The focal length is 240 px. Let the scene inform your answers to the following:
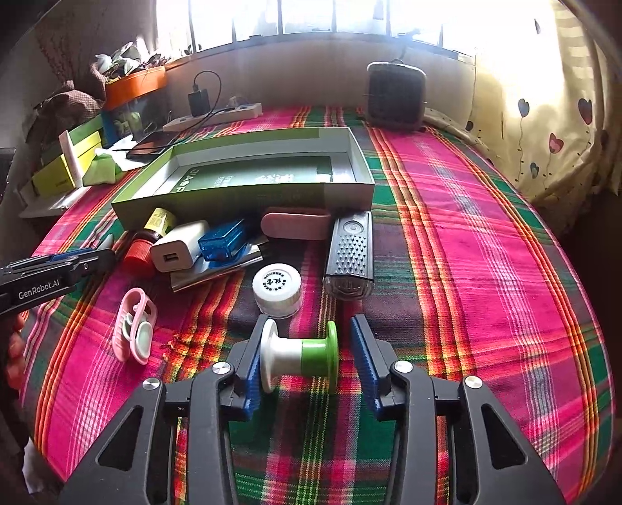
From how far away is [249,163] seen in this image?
0.896ft

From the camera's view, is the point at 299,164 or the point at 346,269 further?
the point at 299,164

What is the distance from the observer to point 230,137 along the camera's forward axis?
0.270 m

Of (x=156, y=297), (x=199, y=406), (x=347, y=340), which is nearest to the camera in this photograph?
(x=199, y=406)

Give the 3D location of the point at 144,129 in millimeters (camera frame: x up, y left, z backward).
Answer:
(371, 492, -520)

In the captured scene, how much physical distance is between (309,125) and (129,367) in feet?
1.404

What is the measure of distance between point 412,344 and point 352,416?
0.050 metres

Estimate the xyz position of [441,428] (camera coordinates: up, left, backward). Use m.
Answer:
(-0.085, -0.064, -0.081)

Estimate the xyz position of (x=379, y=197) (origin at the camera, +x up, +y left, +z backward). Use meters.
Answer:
(0.052, -0.064, -0.215)

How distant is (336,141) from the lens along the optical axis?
27.4cm

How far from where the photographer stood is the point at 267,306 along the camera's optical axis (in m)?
0.122

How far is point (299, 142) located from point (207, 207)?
15.6cm

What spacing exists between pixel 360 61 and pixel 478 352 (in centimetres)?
64.0

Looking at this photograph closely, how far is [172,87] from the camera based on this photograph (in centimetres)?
53.3

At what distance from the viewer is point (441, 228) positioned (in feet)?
0.600

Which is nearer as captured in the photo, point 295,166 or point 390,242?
point 390,242

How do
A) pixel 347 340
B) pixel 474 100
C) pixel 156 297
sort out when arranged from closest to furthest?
pixel 347 340 < pixel 156 297 < pixel 474 100

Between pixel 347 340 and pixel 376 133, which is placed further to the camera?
pixel 376 133

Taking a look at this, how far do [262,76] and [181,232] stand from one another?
58.8cm

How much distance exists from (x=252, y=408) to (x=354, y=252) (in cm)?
9.6

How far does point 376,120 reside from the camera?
387mm

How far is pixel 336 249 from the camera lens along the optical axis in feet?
0.454

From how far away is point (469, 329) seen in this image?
117 millimetres
